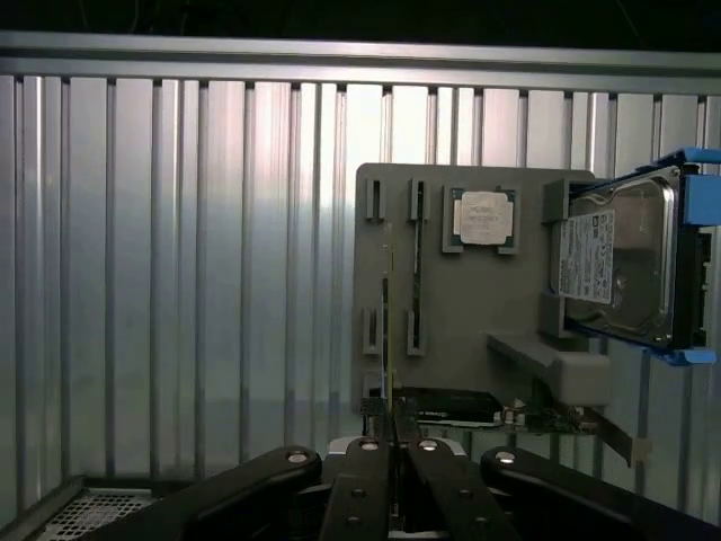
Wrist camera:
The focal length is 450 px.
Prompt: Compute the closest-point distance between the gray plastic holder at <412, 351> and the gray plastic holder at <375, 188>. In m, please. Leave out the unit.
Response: 0.076

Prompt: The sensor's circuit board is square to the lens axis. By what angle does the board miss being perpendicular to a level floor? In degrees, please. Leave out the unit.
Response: 89

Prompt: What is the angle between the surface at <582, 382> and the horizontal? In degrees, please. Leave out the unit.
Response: 2

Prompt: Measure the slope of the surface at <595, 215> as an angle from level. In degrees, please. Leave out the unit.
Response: 89

